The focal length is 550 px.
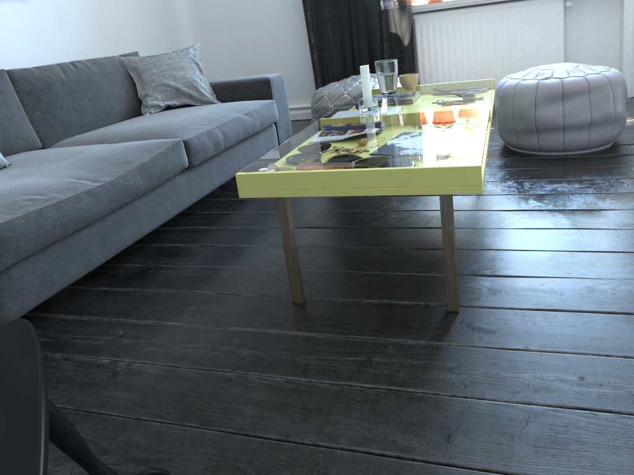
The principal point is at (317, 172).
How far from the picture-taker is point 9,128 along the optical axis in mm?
2284

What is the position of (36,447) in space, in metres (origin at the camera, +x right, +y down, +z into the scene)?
(-0.26, 0.26, 0.51)

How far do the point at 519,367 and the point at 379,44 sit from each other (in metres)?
3.07

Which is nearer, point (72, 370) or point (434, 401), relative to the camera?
point (434, 401)

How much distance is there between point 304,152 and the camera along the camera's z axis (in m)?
9.13

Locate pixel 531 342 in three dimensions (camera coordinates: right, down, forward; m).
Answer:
(0.48, 0.38, 1.21)

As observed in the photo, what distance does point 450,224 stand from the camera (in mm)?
1307

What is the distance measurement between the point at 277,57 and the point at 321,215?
2456 mm

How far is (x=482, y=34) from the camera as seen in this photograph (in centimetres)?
384

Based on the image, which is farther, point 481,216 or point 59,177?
point 481,216

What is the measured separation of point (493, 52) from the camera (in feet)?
12.6

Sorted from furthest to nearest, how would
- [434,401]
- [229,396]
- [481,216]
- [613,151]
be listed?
[613,151]
[481,216]
[229,396]
[434,401]

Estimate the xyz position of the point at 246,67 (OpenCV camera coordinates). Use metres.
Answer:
(-0.57, -0.86, 4.46)

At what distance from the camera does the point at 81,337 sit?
1490 mm

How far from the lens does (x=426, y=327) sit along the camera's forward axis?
132 centimetres

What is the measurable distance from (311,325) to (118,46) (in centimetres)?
282

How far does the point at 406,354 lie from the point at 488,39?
3100 millimetres

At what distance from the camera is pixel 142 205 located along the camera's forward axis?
1.96m

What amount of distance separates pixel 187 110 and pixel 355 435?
2.13 metres

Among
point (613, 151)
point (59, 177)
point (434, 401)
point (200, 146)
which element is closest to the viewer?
point (434, 401)

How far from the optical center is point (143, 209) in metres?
1.97

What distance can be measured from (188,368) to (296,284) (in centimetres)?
36

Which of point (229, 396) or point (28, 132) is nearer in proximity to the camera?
point (229, 396)
